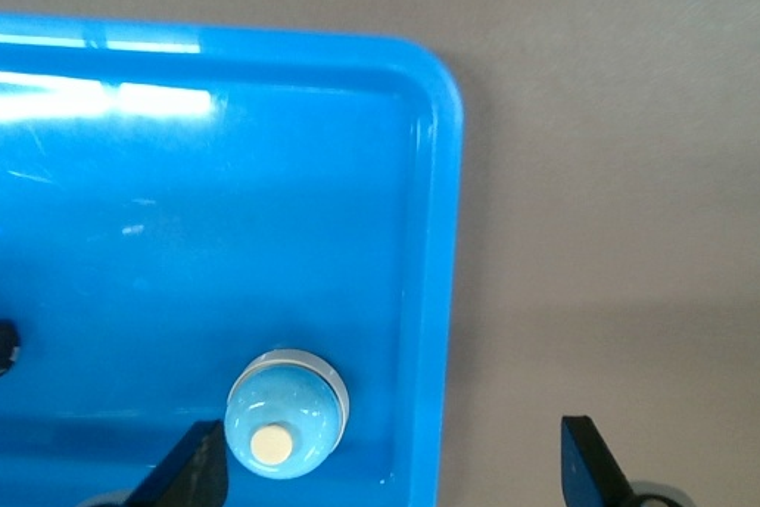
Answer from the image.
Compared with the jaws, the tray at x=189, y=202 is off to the left.
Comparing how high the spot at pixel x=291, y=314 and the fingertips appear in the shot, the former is higher.
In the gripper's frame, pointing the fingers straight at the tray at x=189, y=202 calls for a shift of 11.3 centimetres to the left and 5.3 centimetres up.
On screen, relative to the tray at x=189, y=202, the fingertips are lower.
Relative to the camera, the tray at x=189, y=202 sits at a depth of 29.4 centimetres.
